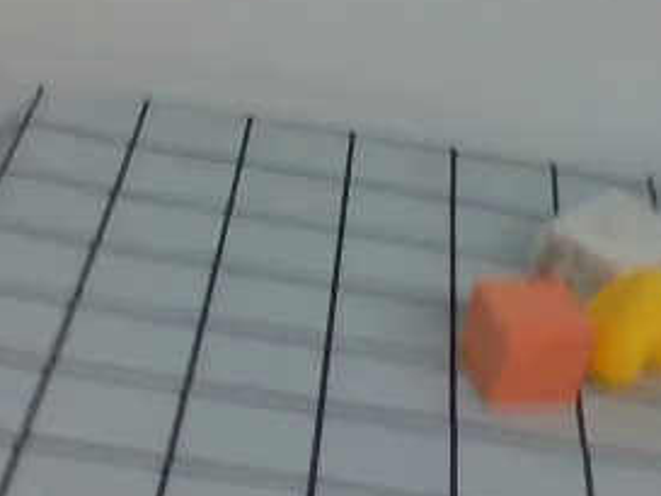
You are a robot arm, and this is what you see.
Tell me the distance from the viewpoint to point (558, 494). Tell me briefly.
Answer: Maybe 19.7 inches.
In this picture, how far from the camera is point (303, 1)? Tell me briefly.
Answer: The depth is 26.7 inches.
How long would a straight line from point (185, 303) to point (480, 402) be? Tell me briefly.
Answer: That's roughly 4.7 inches.
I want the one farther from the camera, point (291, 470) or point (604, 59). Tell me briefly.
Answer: Point (604, 59) lies farther out.
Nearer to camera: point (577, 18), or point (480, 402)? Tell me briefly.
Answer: Point (480, 402) is closer to the camera.
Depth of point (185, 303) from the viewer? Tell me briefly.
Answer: 22.0 inches from the camera.
